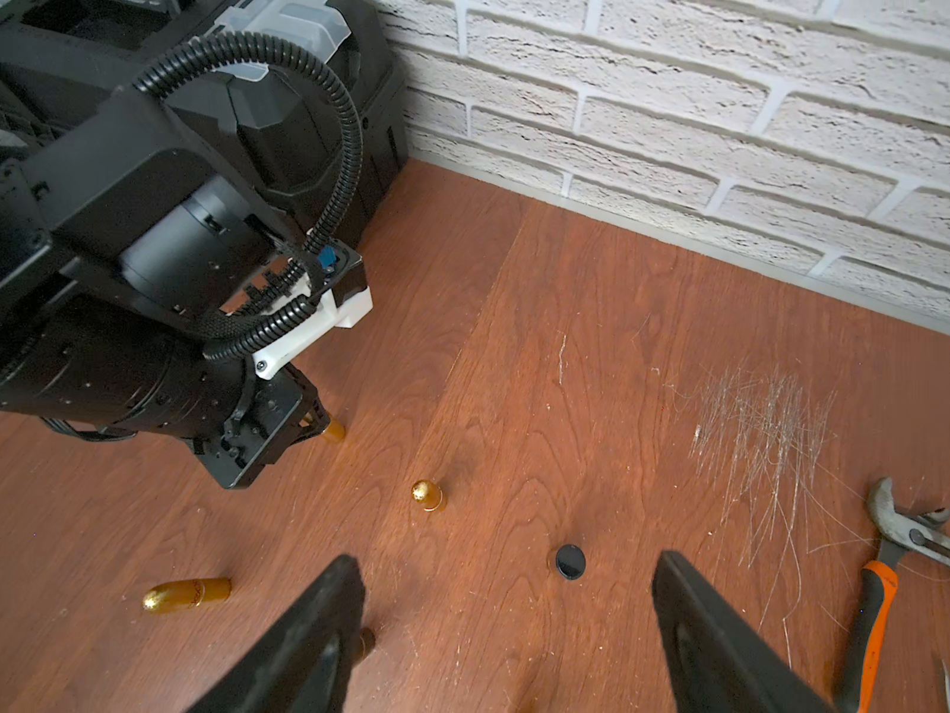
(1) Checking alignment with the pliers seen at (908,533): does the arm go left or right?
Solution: right
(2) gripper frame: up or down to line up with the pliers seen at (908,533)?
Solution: down
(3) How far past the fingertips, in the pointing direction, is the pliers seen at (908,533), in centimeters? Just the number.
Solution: 17
